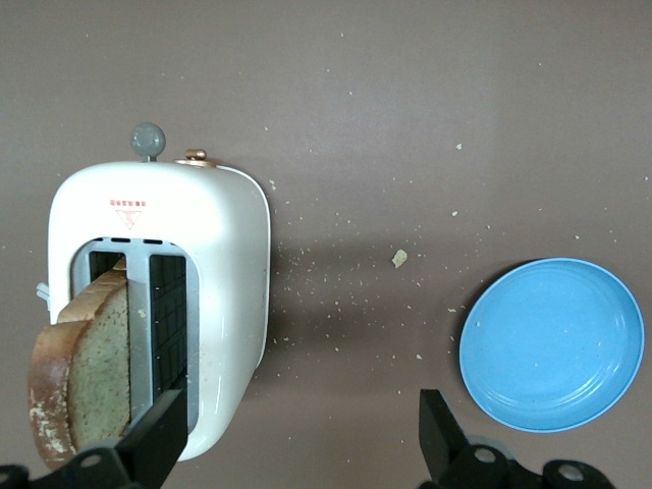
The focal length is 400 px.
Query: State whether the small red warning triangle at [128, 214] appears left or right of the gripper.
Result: left
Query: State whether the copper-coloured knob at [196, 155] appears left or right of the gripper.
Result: left
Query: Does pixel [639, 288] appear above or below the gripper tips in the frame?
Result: above
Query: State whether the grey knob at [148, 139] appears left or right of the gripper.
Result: left
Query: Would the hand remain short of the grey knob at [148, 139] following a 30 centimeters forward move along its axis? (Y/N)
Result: N
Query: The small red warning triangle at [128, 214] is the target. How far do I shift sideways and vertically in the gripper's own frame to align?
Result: 4.8 inches to the left; 3.0 inches up
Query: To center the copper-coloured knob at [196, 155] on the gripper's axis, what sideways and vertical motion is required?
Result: 4.4 inches to the left; 5.1 inches up
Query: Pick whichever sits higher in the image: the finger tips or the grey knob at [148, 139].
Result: the grey knob at [148, 139]
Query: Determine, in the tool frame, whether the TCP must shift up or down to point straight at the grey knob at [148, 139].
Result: up
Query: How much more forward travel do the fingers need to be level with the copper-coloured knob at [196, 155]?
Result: about 8.2 inches
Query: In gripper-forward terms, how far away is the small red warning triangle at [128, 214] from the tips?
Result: about 3.9 inches
